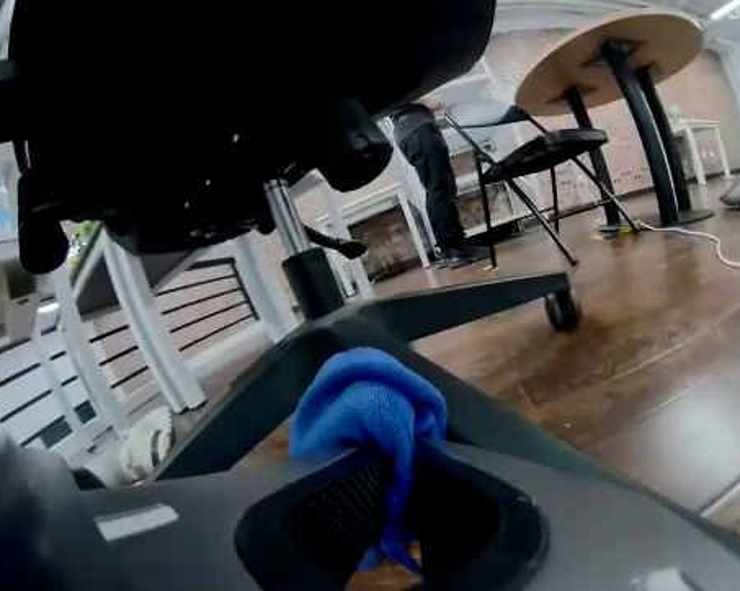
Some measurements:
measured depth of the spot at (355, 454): 0.08 m
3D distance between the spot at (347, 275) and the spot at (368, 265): 0.50 m
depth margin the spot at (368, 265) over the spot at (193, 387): 2.05 m
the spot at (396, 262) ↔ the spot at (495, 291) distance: 2.46 m
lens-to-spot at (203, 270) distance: 2.59 m
